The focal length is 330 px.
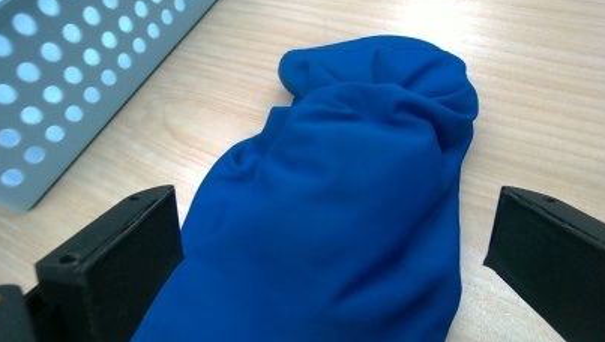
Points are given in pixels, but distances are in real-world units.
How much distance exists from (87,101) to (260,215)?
14.2cm

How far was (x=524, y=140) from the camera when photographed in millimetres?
166

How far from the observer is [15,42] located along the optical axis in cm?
15.0

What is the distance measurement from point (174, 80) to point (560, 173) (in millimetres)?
229

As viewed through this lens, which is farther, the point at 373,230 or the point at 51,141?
the point at 51,141

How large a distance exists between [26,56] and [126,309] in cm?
15.4

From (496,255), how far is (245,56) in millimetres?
194

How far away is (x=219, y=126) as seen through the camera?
0.196 metres

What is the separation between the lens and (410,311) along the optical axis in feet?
0.386

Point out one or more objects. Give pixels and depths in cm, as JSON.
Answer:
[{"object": "blue cloth", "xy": [346, 212], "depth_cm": 11.7}, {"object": "basket wall", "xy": [53, 84], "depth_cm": 16.9}]

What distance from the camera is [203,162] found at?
0.184 meters

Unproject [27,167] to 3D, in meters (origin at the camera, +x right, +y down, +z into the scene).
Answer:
(-0.145, -0.002, 0.171)

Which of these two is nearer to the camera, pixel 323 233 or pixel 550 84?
pixel 323 233

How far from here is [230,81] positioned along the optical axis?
0.703ft

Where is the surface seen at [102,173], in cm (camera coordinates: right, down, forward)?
(-11.7, 0.1, 19.0)

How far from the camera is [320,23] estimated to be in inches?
9.15

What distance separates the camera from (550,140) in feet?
0.537
